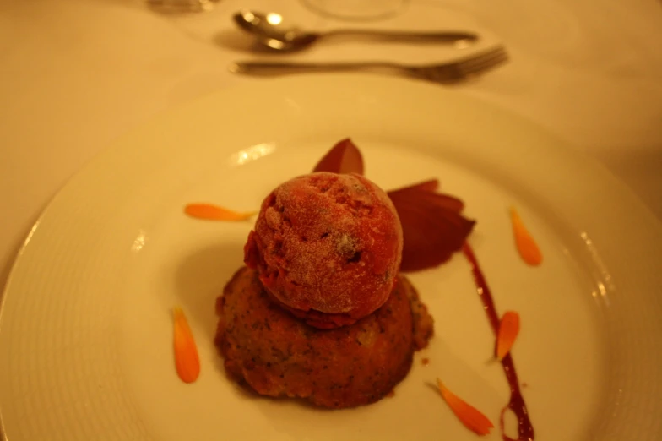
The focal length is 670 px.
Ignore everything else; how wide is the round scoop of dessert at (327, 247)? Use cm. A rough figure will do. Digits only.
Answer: 6
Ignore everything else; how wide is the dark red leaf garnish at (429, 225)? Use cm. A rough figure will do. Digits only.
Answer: 4
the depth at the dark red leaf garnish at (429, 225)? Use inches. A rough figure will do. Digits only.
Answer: 12
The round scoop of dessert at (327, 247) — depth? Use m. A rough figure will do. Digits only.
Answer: 0.24
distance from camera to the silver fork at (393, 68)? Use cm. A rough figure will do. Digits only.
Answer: 40
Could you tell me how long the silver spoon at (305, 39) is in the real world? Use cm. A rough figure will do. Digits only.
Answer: 15
